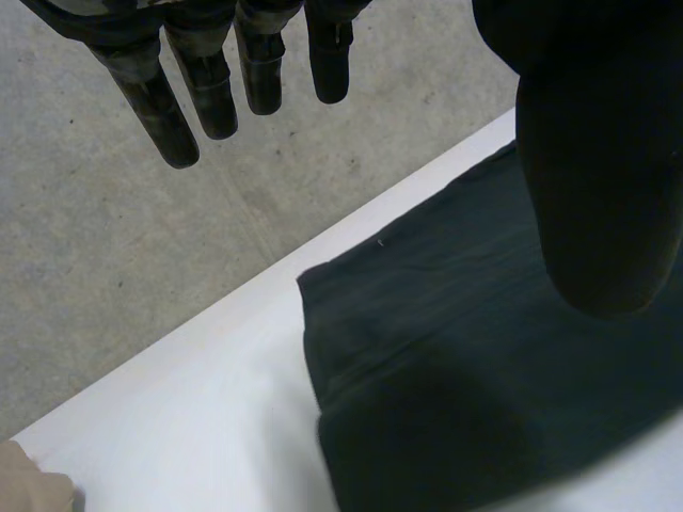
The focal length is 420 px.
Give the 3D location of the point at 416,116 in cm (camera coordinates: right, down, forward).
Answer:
(14.0, -27.0, 79.0)

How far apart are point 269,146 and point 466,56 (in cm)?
45.3

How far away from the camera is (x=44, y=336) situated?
56.5cm

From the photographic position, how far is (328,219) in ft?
2.401

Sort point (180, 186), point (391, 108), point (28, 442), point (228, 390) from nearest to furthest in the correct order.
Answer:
1. point (228, 390)
2. point (28, 442)
3. point (180, 186)
4. point (391, 108)

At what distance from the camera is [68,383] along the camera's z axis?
58.2cm

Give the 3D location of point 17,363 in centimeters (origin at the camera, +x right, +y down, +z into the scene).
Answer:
(-43.4, 13.9, 55.4)

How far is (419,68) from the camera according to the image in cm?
78.3

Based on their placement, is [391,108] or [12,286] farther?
[391,108]

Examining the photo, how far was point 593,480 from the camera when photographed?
16.4 cm

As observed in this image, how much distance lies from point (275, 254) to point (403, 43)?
0.452 m

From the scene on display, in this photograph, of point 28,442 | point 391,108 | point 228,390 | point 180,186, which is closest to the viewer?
point 228,390

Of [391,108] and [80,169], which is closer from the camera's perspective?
[80,169]

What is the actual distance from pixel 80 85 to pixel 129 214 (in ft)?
0.590

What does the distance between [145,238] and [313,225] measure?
0.865 feet

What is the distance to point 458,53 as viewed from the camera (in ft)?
2.680

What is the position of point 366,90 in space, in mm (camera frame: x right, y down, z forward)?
(43, -300, 739)

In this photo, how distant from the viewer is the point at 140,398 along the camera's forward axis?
451 mm

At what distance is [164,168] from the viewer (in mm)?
611

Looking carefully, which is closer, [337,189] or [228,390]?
[228,390]

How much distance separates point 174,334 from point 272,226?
0.736 feet

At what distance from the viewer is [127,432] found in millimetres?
389

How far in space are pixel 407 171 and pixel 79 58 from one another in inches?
21.22
